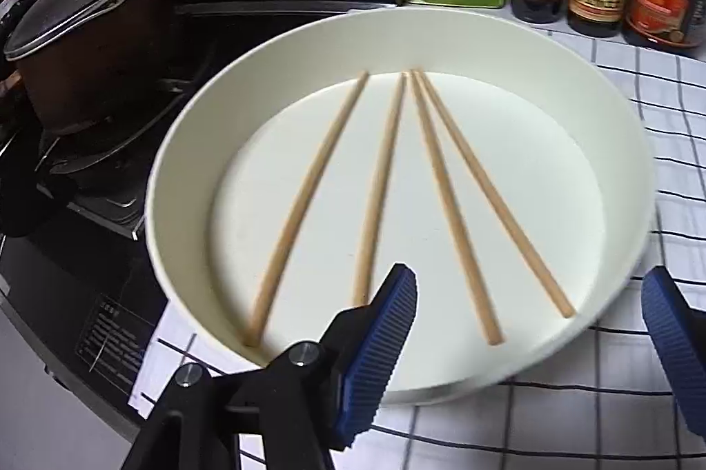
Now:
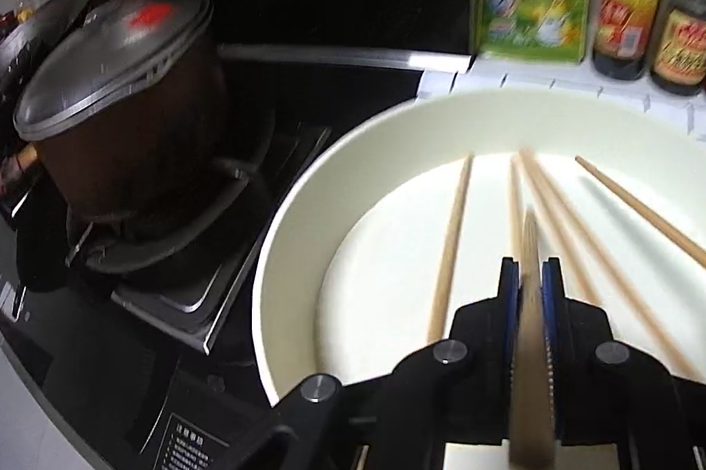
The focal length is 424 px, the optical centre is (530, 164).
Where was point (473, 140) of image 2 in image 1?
[368, 60]
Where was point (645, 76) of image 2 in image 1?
[563, 18]
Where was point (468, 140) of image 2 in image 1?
[364, 59]
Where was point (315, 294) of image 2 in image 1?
[217, 177]
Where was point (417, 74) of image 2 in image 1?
hidden
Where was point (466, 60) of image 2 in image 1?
[393, 6]
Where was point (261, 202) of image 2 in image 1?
hidden
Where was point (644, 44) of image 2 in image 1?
out of view
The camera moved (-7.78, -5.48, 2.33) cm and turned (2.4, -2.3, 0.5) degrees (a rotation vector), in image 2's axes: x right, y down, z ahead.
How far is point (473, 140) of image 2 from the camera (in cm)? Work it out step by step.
Match in image 1: (368, 60)
Lens distortion: too large to triangulate
Depth by eye ≈ 30.5 cm
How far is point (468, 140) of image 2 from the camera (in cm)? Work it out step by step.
Match in image 1: (364, 59)
Lens distortion: too large to triangulate
Depth by eye ≈ 30.3 cm
